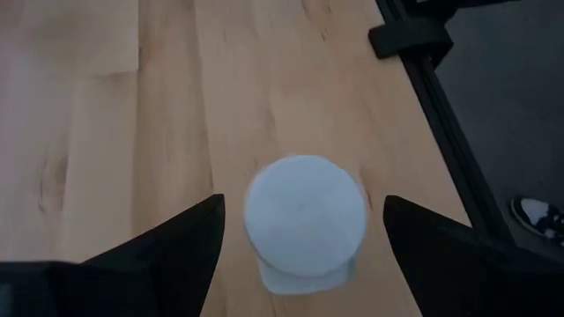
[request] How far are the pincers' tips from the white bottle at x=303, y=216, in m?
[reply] 0.023
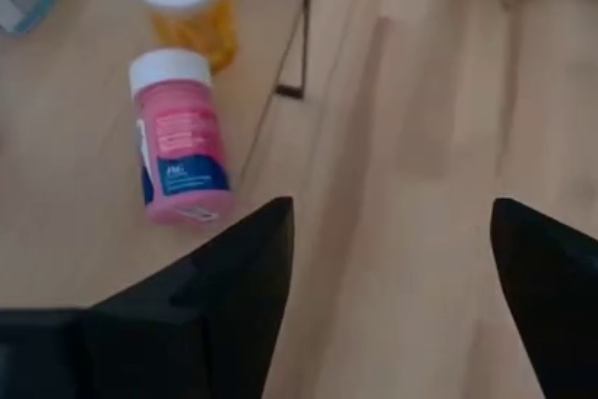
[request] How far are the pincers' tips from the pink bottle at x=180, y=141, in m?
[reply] 0.134
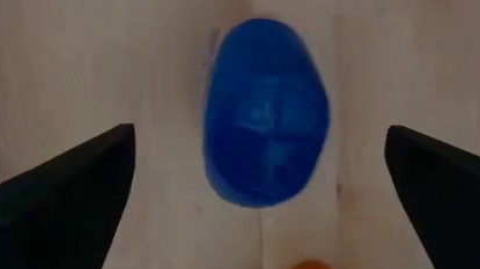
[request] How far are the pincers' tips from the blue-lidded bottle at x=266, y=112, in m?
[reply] 0.010
